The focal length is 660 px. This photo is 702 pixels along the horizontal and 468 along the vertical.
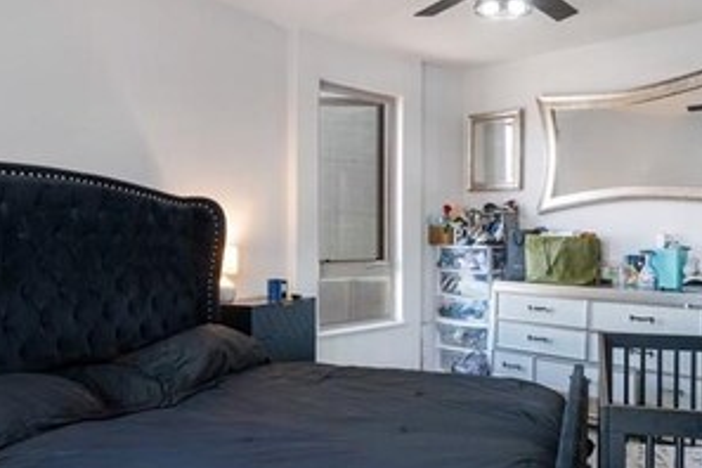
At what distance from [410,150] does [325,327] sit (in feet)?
5.04

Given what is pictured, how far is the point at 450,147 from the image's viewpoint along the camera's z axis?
5.49 m

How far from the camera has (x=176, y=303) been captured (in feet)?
11.7

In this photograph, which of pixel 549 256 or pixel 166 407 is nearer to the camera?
pixel 166 407

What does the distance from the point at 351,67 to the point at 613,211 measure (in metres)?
2.18

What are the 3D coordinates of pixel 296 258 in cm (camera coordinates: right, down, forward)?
(-33, 17, 454)

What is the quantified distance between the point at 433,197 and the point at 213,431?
132 inches

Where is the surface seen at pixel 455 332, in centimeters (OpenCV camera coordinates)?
(86, 79, 522)

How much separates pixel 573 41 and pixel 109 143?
3168mm

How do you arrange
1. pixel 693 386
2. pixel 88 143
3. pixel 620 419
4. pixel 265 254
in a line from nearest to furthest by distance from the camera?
pixel 620 419 < pixel 693 386 < pixel 88 143 < pixel 265 254

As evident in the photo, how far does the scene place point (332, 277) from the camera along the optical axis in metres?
4.99

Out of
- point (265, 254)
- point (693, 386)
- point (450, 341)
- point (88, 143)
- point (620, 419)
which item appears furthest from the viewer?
point (450, 341)

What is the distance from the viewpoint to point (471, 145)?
5464 millimetres

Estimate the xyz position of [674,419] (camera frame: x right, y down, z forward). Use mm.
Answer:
(810, 463, 1541)

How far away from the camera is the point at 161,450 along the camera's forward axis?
223cm

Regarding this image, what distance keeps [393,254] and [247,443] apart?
3.09 m

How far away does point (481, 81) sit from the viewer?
5.41m

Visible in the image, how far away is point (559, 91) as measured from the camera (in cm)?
486

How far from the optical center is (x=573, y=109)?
476 centimetres

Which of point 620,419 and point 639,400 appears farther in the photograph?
point 639,400

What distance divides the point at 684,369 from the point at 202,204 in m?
2.83

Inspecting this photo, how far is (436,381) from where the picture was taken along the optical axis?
2980mm

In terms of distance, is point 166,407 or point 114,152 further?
point 114,152
